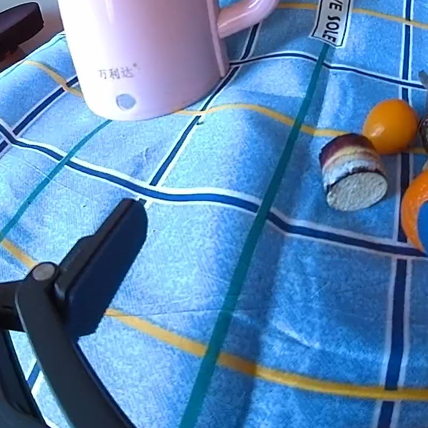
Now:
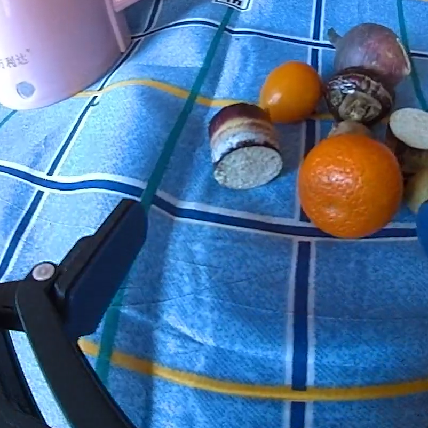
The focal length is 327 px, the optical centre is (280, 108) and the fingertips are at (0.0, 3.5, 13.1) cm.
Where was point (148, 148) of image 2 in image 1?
[261, 168]
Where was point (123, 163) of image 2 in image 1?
[238, 180]
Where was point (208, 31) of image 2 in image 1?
[308, 65]
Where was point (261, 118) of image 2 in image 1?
[370, 148]
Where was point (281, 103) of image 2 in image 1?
[384, 136]
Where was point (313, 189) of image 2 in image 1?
[418, 212]
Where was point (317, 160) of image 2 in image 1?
[424, 186]
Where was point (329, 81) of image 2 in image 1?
[425, 119]
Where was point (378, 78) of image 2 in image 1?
out of view
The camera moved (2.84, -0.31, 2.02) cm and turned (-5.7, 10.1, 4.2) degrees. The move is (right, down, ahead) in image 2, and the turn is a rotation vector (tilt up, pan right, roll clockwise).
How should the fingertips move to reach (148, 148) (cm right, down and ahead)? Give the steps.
Same point in image 1: (261, 168)
Lens distortion: too large to triangulate
Estimated depth ≈ 16.5 cm
Right of the camera ≈ -7.1 cm
Down from the camera ≈ 2.1 cm
Offset = (right, down, depth) - fingertips = (-7.1, 2.1, 16.5) - (0.0, 3.5, 13.1) = (-7.1, -1.4, 3.4) cm
Between the fingers? no
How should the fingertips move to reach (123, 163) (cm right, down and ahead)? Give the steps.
Same point in image 1: (238, 180)
Lens distortion: too large to triangulate
Estimated depth ≈ 15.4 cm
Right of the camera ≈ -8.1 cm
Down from the camera ≈ 2.8 cm
Offset = (right, down, depth) - fingertips = (-8.1, 2.8, 15.4) - (0.0, 3.5, 13.1) = (-8.1, -0.7, 2.3) cm
Between the fingers? no
